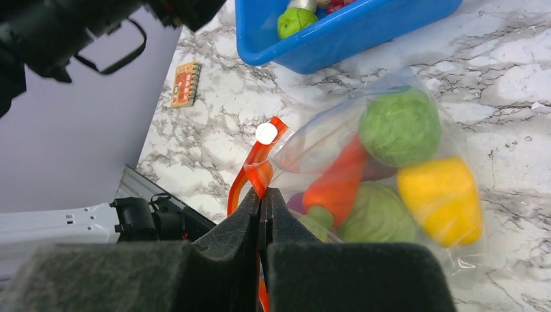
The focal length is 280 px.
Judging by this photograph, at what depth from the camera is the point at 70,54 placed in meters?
0.237

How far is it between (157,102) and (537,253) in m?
0.810

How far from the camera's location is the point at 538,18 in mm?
313

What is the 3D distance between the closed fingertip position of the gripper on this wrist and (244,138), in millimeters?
392

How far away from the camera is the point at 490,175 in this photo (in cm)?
31.2

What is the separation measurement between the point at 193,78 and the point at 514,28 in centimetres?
56.7

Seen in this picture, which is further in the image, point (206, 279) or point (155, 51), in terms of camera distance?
point (155, 51)

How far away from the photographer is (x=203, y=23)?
26.8 centimetres

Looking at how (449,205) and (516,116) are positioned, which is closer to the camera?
(449,205)

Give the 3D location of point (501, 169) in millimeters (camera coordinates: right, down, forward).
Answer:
(248, 13, 308)

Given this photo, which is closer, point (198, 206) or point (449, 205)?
point (449, 205)

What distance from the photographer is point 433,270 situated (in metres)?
0.032

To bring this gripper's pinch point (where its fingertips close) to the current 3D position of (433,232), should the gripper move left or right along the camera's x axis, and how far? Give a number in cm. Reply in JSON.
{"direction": "right", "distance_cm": 14.9}

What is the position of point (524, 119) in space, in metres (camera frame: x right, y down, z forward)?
(0.269, -0.042, 0.304)

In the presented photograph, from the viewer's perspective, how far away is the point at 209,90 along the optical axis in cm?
61.8

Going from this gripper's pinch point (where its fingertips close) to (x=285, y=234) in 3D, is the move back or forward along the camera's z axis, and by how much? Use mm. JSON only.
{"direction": "back", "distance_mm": 65}

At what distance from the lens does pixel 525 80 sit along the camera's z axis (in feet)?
1.014

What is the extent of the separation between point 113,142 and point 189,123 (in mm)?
235

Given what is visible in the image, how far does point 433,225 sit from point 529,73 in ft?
0.706

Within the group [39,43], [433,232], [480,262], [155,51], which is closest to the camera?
[39,43]

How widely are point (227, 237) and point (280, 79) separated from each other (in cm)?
45.8

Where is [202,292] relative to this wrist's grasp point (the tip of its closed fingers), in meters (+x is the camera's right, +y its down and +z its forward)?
(-0.004, 0.001, -0.109)

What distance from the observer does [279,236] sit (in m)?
0.082

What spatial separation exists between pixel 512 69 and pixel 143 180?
2.405ft

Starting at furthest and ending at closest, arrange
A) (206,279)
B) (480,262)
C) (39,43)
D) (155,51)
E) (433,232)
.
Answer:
1. (155,51)
2. (480,262)
3. (433,232)
4. (39,43)
5. (206,279)

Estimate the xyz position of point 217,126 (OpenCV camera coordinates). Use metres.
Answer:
(-0.123, -0.065, 0.581)

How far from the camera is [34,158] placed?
598mm
